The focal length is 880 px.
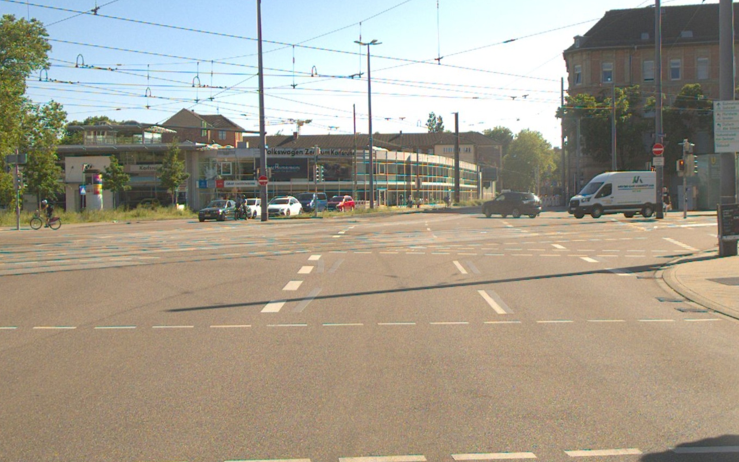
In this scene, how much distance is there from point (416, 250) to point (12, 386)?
1738 centimetres

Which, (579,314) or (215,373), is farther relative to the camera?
(579,314)

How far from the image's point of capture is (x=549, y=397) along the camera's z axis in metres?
6.87

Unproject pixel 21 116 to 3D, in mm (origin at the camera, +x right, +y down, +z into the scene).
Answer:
(-28902, -9087, 73290)

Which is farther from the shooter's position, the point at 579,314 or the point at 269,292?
the point at 269,292

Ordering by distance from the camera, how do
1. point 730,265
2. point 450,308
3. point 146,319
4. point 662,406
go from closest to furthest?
point 662,406, point 146,319, point 450,308, point 730,265

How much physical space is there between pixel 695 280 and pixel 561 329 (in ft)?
22.7

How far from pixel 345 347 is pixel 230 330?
6.19 ft

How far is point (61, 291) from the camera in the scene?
1484 centimetres

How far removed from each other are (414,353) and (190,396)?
2.71 m

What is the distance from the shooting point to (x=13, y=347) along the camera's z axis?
30.6ft

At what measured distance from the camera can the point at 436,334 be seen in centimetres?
1020

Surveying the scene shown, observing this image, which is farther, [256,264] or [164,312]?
[256,264]

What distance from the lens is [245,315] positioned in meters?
12.0

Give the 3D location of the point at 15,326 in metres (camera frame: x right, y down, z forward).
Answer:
(-4.36, 1.11, 10.97)

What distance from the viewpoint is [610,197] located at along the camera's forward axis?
5233cm

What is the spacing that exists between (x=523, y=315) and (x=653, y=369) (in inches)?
153

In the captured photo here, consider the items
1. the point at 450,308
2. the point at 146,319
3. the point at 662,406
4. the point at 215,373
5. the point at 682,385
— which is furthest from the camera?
the point at 450,308

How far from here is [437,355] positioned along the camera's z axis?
883 cm

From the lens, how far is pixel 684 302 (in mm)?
13629

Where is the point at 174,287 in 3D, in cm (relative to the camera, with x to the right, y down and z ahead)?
(-342, 94, 1553)

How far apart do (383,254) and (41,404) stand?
16.1 m

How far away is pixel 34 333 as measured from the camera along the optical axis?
1020 cm
